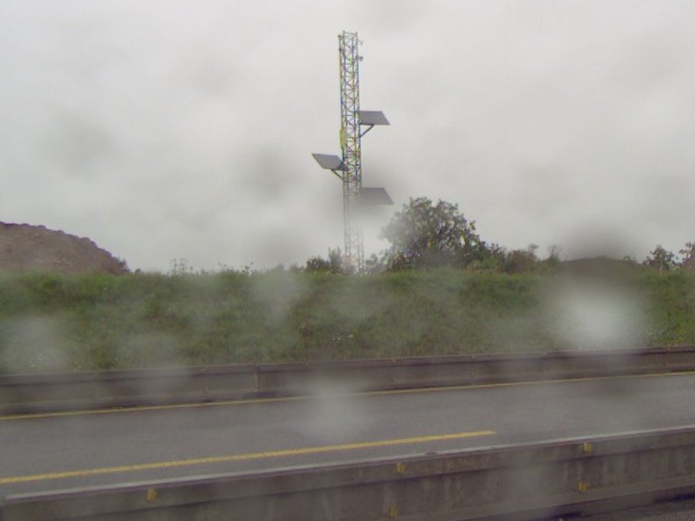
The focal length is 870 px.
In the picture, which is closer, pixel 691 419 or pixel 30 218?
pixel 691 419

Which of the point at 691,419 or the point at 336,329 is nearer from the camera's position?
the point at 691,419

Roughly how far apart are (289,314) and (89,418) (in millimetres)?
10532

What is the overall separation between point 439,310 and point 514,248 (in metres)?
23.7

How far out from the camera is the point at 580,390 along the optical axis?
4716 millimetres

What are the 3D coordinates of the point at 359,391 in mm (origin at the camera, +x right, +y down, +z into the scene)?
(193, 1862, 12784)

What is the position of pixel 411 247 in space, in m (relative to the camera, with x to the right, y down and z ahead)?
(5.96, -1.16, 79.45)

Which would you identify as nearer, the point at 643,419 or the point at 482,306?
the point at 643,419

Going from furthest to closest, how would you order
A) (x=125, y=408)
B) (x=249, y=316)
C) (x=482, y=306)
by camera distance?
(x=482, y=306) → (x=249, y=316) → (x=125, y=408)

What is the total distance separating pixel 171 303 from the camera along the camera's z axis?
66.1 ft

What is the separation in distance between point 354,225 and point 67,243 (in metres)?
11.3

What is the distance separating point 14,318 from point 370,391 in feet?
30.2

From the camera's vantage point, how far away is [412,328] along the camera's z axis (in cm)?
2148

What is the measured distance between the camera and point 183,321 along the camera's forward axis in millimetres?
19646

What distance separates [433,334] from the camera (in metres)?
21.6

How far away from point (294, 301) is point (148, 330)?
13.1 ft

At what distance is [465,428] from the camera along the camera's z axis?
9360 millimetres

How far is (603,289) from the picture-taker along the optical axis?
26.5m

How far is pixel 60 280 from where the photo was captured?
788 inches

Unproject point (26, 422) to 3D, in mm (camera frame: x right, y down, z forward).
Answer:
(-4078, 1988, 11279)

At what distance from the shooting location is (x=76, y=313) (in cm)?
1915

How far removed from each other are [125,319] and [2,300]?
2600mm

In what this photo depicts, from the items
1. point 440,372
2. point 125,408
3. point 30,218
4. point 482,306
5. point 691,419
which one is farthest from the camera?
point 30,218
